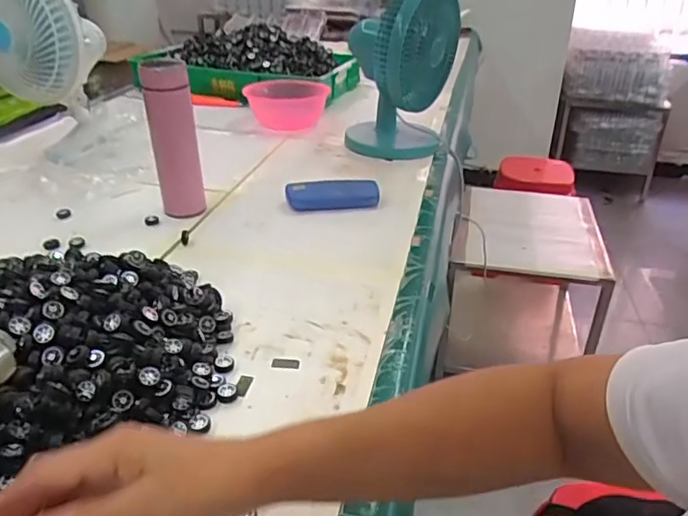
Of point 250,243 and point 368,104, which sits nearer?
point 250,243

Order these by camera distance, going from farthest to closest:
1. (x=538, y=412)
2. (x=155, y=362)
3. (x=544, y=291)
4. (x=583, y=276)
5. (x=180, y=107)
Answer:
(x=544, y=291), (x=583, y=276), (x=180, y=107), (x=155, y=362), (x=538, y=412)

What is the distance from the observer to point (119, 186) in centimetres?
95.9

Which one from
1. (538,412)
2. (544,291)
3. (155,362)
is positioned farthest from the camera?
(544,291)

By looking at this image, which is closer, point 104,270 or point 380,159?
point 104,270

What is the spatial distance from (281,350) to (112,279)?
0.184 metres

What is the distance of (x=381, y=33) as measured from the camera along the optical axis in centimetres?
107.9

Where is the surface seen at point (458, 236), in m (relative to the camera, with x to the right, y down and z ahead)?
(0.281, -0.052, 1.375)

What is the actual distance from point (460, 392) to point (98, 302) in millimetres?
358

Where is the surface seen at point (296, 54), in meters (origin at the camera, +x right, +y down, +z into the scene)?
(-0.122, -0.534, 1.501)

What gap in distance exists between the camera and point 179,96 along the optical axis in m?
0.790

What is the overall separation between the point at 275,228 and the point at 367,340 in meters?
0.307

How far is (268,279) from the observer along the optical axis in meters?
0.704

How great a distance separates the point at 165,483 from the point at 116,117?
36.33 inches

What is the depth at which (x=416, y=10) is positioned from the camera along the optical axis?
3.264 feet

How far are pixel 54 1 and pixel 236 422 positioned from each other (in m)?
0.758

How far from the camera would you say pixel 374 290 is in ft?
2.288

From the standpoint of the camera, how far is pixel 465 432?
0.366 metres

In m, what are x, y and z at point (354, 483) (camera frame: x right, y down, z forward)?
(0.007, 0.144, 0.358)

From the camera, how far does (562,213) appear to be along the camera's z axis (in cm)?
163.7

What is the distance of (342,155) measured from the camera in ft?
3.776

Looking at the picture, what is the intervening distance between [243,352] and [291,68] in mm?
1059
